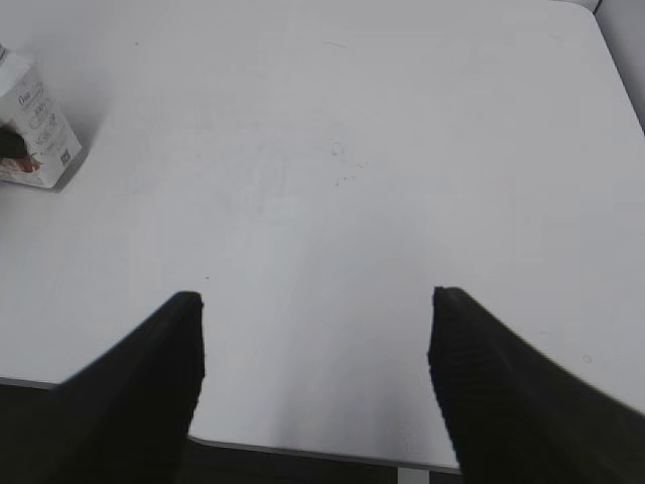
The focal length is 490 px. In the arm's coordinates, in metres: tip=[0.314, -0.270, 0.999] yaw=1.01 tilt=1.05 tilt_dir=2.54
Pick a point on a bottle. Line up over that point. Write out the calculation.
Bottle: pixel (35, 126)
Where the gripper would land: (294, 482)
Gap right in the picture ≈ -0.210 m
Gap up in the picture ≈ 0.252 m
Picture right, in the arm's axes = (cos(yaw), sin(yaw)) = (cos(1.01), sin(1.01)) = (0.532, 0.847)
Picture up, in the arm's axes = (-sin(yaw), cos(yaw)) = (-0.847, 0.532)
Move = gap right × picture right + gap up × picture up = -0.210 × (0.532, 0.847) + 0.252 × (-0.847, 0.532) = (-0.325, -0.044) m
New position = tip + move = (0.314, -0.270) + (-0.325, -0.044) = (-0.011, -0.314) m
Length of the move = √((-0.325)² + (-0.044)²) = 0.328 m
Lined up before the move (within 0.02 m)? 0.328 ≥ 0.02, so no
